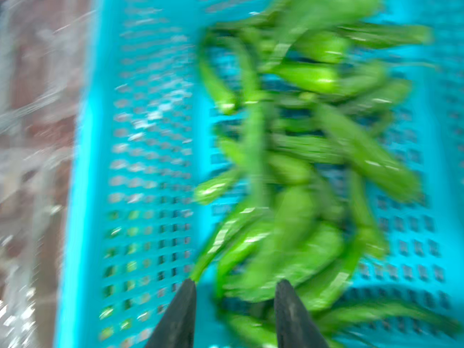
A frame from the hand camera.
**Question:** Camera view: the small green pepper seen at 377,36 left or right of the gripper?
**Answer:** right

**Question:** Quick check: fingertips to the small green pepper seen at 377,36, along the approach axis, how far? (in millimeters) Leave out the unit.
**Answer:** 149

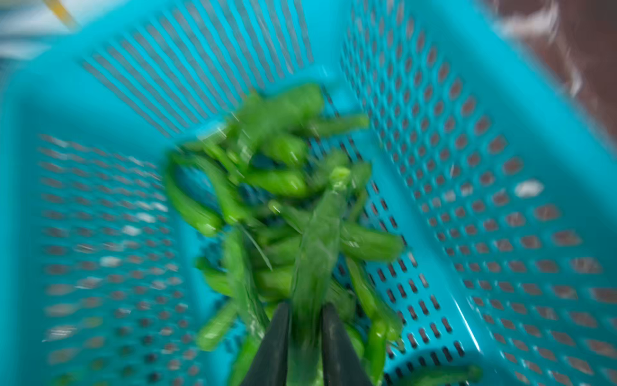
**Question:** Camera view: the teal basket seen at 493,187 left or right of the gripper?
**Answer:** right

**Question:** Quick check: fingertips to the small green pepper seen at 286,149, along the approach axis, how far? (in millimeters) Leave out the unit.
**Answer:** 113

